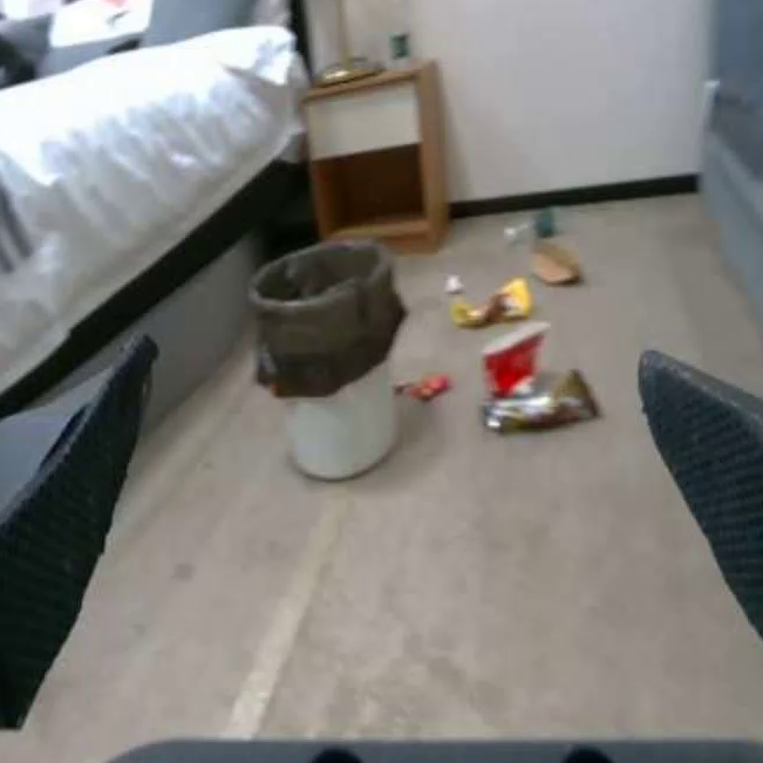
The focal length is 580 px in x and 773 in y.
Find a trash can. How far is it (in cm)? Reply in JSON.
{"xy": [328, 306], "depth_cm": 88.2}
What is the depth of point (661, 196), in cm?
190.2
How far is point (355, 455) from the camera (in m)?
0.996
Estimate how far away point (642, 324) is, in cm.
123.9
